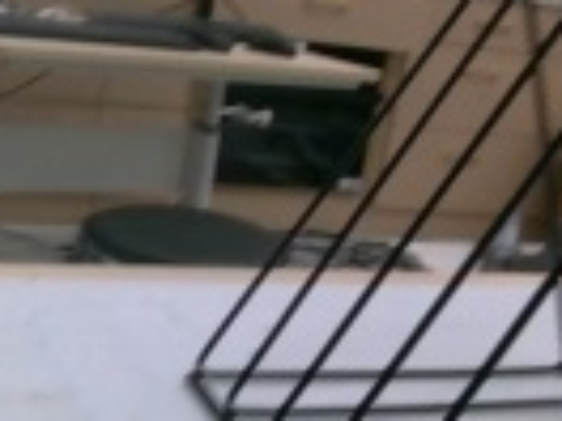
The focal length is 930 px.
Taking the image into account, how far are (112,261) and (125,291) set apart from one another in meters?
0.839

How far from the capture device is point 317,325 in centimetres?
46.1

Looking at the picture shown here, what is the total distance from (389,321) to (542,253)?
248.4 centimetres

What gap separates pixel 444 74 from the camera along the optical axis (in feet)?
10.588

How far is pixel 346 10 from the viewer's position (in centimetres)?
298.4

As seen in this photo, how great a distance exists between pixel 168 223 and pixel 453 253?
192.7 cm

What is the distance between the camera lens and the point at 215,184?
3.020 m

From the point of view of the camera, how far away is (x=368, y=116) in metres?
3.196

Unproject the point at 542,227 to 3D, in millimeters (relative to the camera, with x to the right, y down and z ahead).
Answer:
(922, 73, 3482)

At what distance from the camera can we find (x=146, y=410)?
34.1cm

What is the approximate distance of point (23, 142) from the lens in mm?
1981

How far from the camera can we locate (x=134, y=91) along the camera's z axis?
8.239 feet

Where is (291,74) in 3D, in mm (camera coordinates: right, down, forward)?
(12, -247, 1772)

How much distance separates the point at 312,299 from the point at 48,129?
5.309ft
